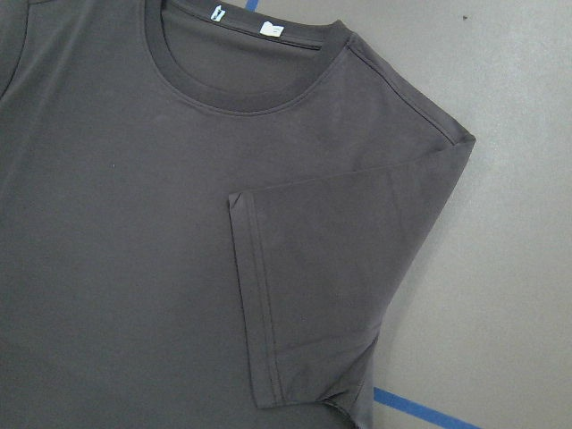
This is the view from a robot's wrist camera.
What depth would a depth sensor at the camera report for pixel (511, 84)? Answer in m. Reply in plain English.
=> Depth: 0.346 m.
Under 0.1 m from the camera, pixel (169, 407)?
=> No
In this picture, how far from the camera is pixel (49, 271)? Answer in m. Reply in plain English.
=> About 0.363 m from the camera.
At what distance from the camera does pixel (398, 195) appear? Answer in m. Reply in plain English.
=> It's about 0.341 m away.
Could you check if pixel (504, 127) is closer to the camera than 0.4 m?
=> Yes
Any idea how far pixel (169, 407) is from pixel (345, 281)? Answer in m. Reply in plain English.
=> My estimate is 0.175 m.
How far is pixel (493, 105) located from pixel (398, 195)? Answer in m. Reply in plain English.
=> 0.111 m
